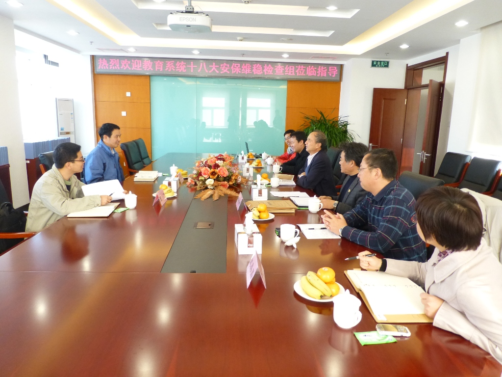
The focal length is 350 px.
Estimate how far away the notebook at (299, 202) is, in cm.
311.2
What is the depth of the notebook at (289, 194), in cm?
340.0
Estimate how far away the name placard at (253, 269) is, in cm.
155.2
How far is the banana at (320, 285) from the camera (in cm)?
147.3
